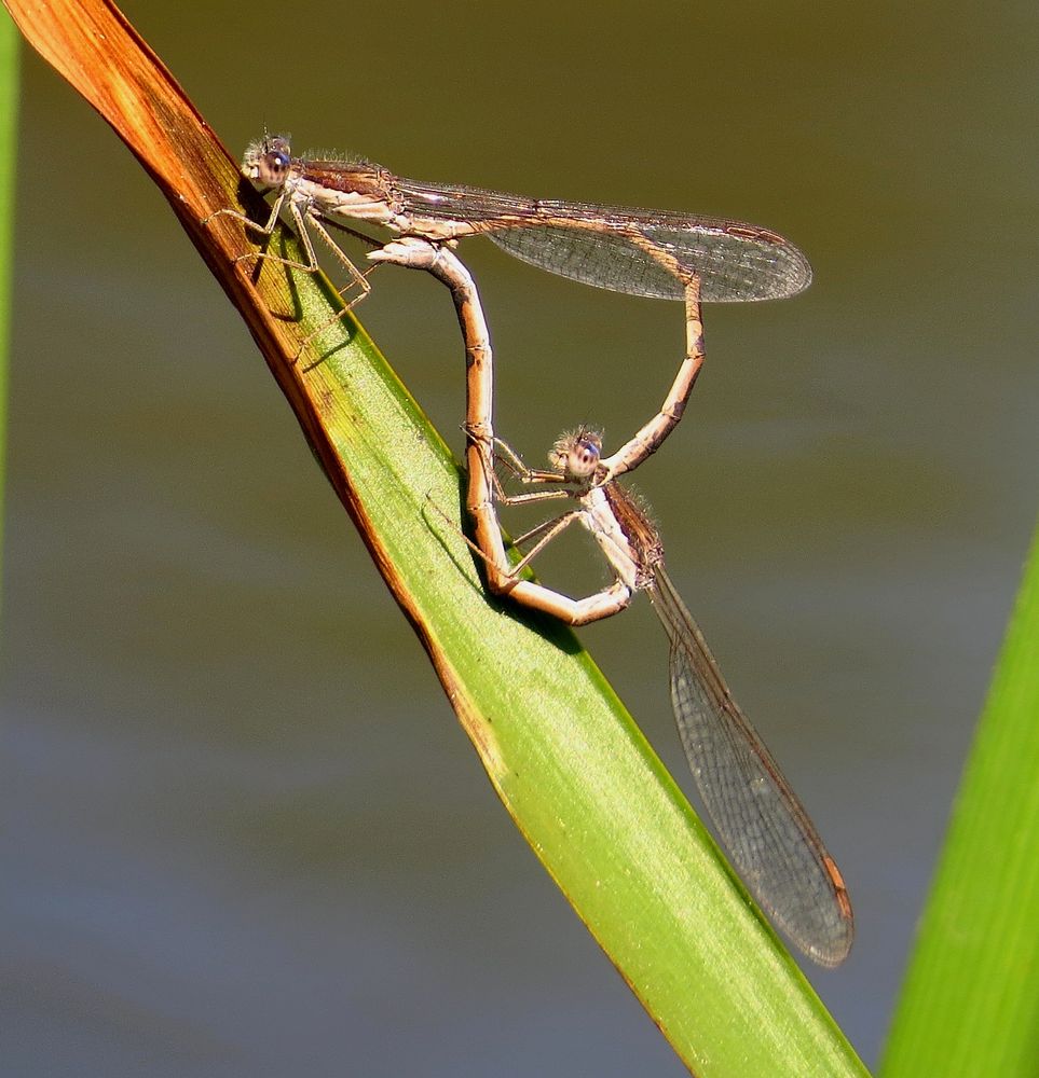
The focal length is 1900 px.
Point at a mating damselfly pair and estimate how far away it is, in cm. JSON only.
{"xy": [583, 459], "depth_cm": 9.5}
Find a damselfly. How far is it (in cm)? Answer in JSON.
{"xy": [694, 669], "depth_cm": 9.6}
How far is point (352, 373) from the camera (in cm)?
7.0
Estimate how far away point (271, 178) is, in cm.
8.0
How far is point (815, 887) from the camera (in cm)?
9.0
